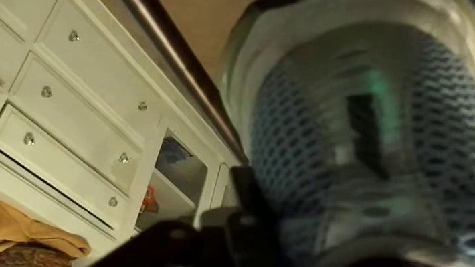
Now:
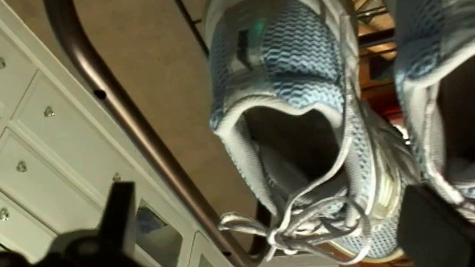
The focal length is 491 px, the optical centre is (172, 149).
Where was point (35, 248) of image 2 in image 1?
[63, 174]
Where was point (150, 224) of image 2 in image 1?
[176, 154]
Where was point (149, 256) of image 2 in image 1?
[173, 186]
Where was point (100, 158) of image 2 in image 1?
[127, 87]
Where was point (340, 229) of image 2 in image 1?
moved
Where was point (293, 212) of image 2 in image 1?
moved
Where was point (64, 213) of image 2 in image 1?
[90, 140]
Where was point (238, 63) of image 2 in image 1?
moved
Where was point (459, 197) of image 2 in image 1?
out of view
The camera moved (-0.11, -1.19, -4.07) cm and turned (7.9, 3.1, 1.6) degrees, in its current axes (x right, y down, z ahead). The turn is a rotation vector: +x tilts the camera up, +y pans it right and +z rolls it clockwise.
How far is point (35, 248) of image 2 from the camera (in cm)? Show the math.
Same point in image 1: (63, 174)
Lens distortion: small
With the camera's turn undone = (63, 174) rotated by (-7.9, -3.1, -1.6) degrees = (34, 247)
Disparity in x = 34 - 35 = -1 px, too small to triangulate
Depth: about 167.2 cm
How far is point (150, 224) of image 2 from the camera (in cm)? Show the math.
Same point in image 1: (176, 154)
Lens distortion: small
With the camera's turn undone = (176, 154) rotated by (-7.9, -3.1, -1.6) degrees = (150, 223)
Disparity in y = 223 - 224 = -1 px, too small to triangulate
Depth: about 250.5 cm
